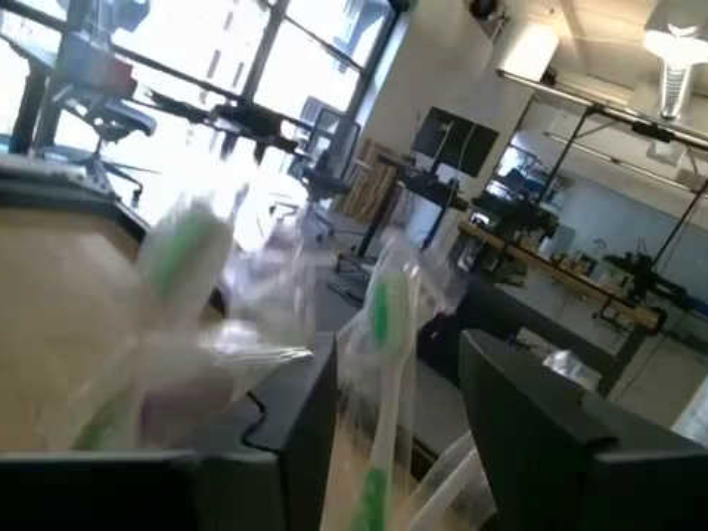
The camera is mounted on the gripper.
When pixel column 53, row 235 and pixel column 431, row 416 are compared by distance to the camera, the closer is pixel column 53, row 235.
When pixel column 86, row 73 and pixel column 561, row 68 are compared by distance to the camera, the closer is pixel column 86, row 73.
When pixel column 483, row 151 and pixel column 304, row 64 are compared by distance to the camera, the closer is pixel column 483, row 151.
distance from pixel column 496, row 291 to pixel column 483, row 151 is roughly 104 cm
